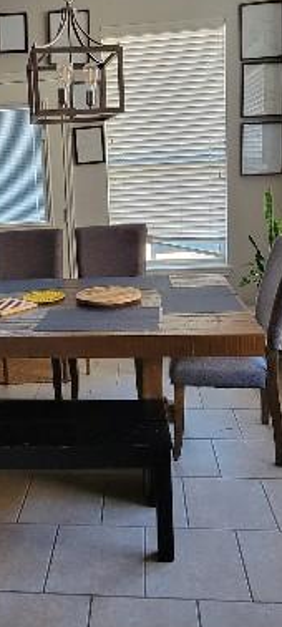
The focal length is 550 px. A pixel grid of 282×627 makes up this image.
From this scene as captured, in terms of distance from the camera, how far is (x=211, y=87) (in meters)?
3.70

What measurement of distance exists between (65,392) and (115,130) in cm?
186

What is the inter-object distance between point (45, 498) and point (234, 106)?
279 cm

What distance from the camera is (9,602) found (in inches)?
69.9

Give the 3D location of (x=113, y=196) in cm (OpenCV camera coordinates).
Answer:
(-20, -86, 395)

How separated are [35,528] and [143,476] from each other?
488 millimetres

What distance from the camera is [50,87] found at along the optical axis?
12.1 feet

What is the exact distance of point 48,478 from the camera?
2.45m

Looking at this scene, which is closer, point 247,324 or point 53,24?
point 247,324

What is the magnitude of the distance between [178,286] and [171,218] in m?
1.60

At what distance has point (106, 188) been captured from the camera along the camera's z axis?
12.8 feet

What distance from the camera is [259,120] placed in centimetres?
374

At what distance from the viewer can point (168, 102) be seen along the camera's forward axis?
3.74 meters

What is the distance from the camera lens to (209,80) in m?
3.69

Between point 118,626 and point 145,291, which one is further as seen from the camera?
point 145,291

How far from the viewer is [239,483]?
7.81 feet

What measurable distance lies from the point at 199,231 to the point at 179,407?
5.99 feet

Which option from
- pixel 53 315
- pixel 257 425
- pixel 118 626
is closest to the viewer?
pixel 118 626

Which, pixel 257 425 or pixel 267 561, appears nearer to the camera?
pixel 267 561

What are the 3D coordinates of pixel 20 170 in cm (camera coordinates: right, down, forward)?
(-88, -105, 387)

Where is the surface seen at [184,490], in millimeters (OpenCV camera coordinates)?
(165, 688, 2343)

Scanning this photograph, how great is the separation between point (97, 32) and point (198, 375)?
2.57 metres

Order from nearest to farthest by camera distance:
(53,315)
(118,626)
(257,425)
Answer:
(118,626), (53,315), (257,425)
